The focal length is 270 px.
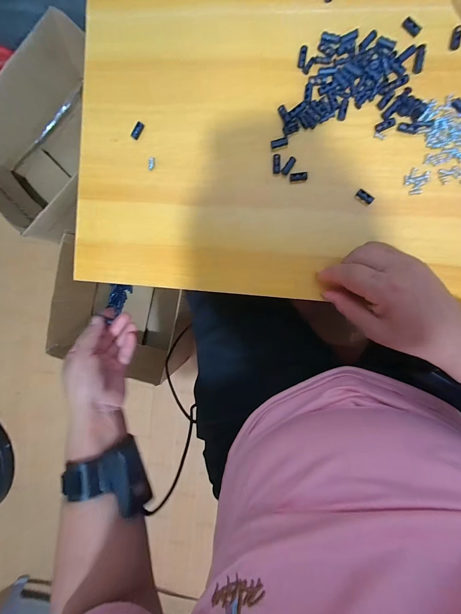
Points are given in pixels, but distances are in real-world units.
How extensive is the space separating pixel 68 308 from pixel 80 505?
489 millimetres

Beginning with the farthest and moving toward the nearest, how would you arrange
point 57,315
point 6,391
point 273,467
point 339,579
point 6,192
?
1. point 6,391
2. point 6,192
3. point 57,315
4. point 273,467
5. point 339,579

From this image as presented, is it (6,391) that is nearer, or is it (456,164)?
(456,164)

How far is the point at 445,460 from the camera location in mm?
216

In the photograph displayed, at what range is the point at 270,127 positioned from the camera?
294 mm

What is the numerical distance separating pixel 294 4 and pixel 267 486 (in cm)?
47.8

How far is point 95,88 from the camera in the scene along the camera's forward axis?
0.314 metres

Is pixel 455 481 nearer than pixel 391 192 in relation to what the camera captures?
Yes

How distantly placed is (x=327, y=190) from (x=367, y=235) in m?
0.064

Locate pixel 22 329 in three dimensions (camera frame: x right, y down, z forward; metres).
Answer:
(-0.786, 0.084, 1.038)

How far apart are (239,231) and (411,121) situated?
0.203m

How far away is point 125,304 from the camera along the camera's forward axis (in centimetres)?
82.4

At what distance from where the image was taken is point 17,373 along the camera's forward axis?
1.010 meters

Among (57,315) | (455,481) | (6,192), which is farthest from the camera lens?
(6,192)

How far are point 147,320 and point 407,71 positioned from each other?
74.4 cm

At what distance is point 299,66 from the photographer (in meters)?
0.286

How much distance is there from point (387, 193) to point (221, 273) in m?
0.193

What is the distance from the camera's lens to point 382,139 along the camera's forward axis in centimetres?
28.2

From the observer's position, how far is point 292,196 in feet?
0.982

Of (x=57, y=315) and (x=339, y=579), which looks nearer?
(x=339, y=579)

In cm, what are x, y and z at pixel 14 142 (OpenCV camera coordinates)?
(-58.4, -44.6, 74.2)

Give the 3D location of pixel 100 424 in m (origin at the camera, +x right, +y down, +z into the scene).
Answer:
(-0.144, 0.130, 0.304)

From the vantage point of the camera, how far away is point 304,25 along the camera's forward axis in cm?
28.2
